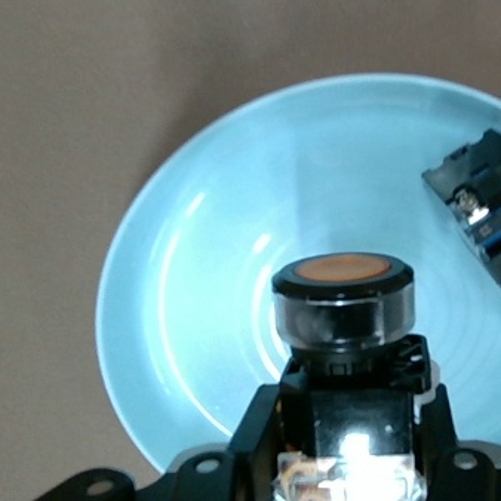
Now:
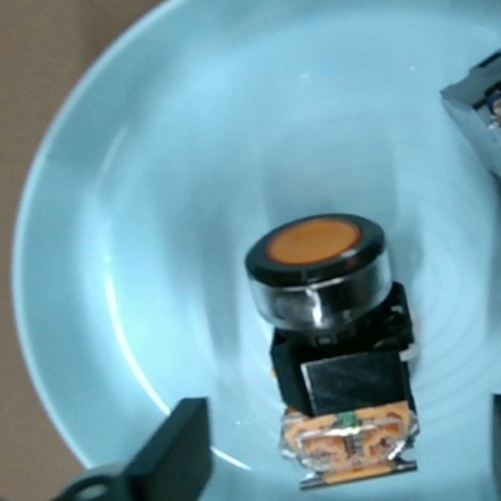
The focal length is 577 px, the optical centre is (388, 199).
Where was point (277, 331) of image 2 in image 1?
[293, 351]
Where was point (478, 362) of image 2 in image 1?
[445, 373]
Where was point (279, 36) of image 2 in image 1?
[301, 132]
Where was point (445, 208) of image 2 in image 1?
[422, 257]
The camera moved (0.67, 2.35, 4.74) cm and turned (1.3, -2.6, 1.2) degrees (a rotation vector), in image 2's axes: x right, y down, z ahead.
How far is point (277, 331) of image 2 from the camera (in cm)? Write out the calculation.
In image 1: (293, 351)
Lens distortion: small
With the camera's turn undone = (293, 351) rotated by (-1.3, 2.6, -1.2) degrees = (323, 366)
Disparity in x = 323 - 277 = 46 px
Pixels from centre = 323 - 388 = -65 px
Depth = (focal length * move right - pixels from centre * move ahead) / disparity = (577 * 0.67 - (-65) * 4.74) / 46 = (386.59 - (-308.1)) / 46 = 694.69 / 46 = 15.1 cm
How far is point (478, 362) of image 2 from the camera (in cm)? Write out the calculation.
In image 1: (445, 373)
Lens distortion: small
With the camera's turn undone = (445, 373) rotated by (-1.3, 2.6, -1.2) degrees = (476, 387)
Disparity in y = 387 - 362 = 25 px
Pixels from centre = 387 - 199 = 188 px
Depth = (focal length * move down - pixels from centre * move ahead) / disparity = (577 * 2.35 - 188 * 4.74) / 25 = (1355.95 - 891.12) / 25 = 464.83 / 25 = 18.6 cm
